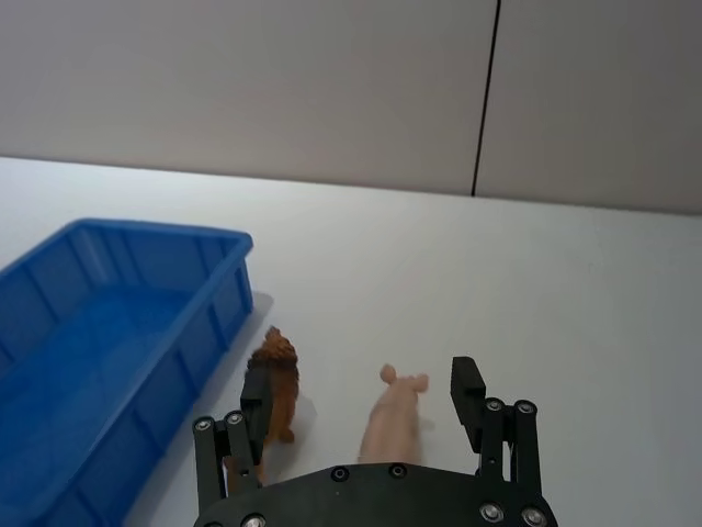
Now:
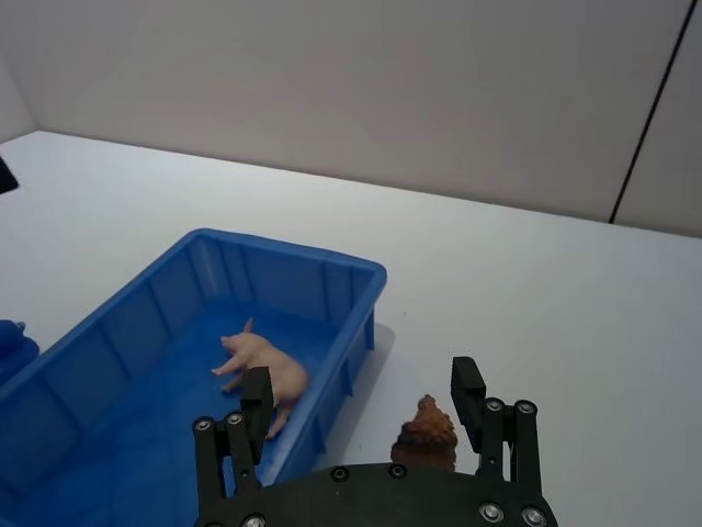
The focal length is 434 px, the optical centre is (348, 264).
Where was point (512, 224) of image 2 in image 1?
[386, 202]
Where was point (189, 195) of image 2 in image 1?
[84, 200]
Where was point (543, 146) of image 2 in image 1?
[404, 131]
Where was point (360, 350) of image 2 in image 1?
[235, 310]
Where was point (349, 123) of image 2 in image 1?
[235, 122]
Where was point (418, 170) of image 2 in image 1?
[303, 162]
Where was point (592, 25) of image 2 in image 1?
[424, 25]
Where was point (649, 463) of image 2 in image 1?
hidden
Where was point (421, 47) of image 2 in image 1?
[289, 49]
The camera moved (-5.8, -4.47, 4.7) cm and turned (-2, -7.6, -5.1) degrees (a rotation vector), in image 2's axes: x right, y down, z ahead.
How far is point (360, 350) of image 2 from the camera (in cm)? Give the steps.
Match in image 1: (235, 310)
Lens distortion: small
With the camera's turn undone = (235, 310) rotated by (2, 7.6, 5.1) degrees = (292, 286)
Shift in x = 292 - 360 = -68 px
Pixels from centre = 292 - 348 = -56 px
Depth = (focal length * move right - pixels from centre * move ahead) / shift = (434 * (-5.8) - (-56) * 4.7) / (-68) = (-2517.2 - (-263.2)) / (-68) = -2254 / (-68) = 33.1 cm
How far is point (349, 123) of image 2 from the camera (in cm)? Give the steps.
Match in image 1: (235, 122)
Lens distortion: small
With the camera's turn undone = (235, 122) rotated by (2, 7.6, 5.1) degrees = (307, 102)
Shift in x = 307 - 349 = -42 px
Pixels from centre = 307 - 348 = -41 px
Depth = (focal length * move right - pixels from centre * move ahead) / shift = (434 * (-5.8) - (-41) * 4.7) / (-42) = (-2517.2 - (-192.7)) / (-42) = -2324.5 / (-42) = 55.3 cm
